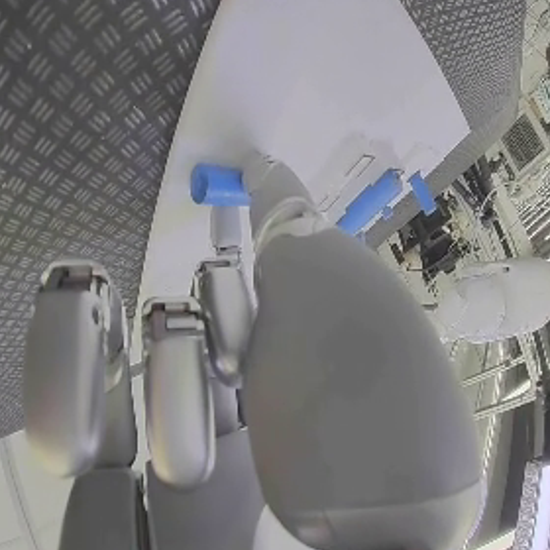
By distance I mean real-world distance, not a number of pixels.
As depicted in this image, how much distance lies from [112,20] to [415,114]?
19.5 cm

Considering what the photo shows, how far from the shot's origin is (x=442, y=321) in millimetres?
372

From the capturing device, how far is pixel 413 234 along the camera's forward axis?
1.654 meters

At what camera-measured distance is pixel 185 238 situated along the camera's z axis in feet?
0.491

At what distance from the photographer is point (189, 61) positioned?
7.1 centimetres

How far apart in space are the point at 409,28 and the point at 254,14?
8.3 centimetres

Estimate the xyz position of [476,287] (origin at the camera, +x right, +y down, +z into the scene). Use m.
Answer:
(0.324, 0.018, 0.353)

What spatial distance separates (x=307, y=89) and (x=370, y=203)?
0.361 feet

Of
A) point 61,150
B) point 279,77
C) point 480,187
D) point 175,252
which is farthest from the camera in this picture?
point 480,187

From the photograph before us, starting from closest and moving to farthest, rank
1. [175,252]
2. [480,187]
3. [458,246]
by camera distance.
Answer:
[175,252], [480,187], [458,246]

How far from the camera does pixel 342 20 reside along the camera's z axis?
3.16 inches

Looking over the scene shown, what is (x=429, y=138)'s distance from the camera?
219 millimetres

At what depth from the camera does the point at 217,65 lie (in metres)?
0.075

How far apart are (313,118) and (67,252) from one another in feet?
0.424

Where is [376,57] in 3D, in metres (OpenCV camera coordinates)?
(0.048, -0.083, 0.104)

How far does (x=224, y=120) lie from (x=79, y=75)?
5.6cm

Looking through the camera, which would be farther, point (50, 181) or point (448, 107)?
point (448, 107)

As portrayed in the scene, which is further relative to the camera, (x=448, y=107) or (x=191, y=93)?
(x=448, y=107)

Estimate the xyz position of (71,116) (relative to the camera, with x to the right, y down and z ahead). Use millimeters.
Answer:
(-62, -38, 61)

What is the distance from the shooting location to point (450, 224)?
149.3 centimetres

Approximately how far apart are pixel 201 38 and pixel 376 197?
158 millimetres

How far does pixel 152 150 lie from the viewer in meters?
0.091
